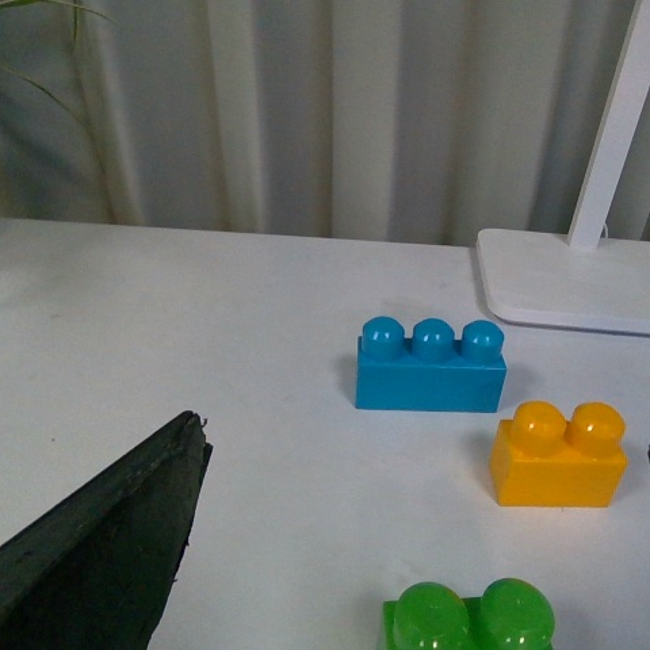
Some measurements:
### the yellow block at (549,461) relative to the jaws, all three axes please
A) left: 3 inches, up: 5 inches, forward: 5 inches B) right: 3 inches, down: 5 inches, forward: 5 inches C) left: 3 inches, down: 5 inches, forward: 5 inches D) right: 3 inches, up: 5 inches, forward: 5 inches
B

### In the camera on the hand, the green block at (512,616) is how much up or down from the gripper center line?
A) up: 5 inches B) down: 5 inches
B

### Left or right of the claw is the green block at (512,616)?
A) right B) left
A

